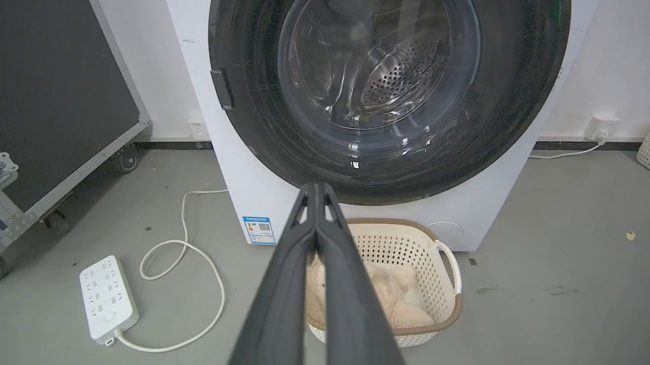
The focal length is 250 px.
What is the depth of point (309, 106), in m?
0.461
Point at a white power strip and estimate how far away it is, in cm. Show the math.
Pixel: (111, 311)
Edge pixels: (85, 309), (131, 292)
Size in the image = sqrt((131 - 85)^2 + (309 - 292)^2) = 49 px
True size ≈ 11.2 cm
Depth = focal length * true size / size in the image = 250 * 11.2 / 49 = 57.1 cm
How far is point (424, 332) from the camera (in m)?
0.394
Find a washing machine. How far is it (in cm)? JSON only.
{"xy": [382, 98], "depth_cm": 45.3}
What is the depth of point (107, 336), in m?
0.528
